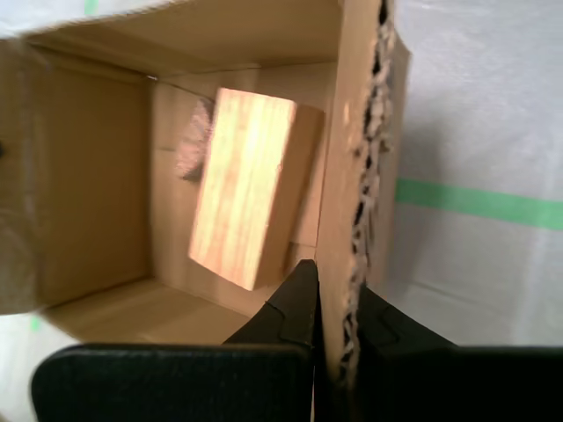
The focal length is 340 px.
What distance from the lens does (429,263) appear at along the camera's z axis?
214mm

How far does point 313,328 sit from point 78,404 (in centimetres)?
4.0

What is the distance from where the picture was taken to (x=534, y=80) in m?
0.183

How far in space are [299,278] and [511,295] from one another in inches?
6.65

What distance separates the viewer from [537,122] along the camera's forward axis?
185mm

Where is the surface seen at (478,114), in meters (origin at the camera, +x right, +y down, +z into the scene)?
(0.113, -0.058, 0.197)

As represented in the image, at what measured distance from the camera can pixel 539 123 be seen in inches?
7.26

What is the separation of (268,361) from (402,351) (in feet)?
0.096

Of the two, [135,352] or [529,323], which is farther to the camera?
[529,323]

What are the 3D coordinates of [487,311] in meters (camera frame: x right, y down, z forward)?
(0.121, 0.059, 0.202)

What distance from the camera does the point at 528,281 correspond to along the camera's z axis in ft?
0.627

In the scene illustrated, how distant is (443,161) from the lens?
8.15 inches

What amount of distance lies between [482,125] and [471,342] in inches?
5.22

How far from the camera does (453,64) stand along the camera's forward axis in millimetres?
202

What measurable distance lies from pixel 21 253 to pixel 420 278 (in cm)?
24.5

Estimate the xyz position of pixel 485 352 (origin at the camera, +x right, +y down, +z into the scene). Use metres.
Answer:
(0.020, 0.014, 0.034)

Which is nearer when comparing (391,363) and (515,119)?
(391,363)

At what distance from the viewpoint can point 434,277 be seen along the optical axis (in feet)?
0.702

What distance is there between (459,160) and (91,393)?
215mm

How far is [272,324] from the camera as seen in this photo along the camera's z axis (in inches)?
2.53
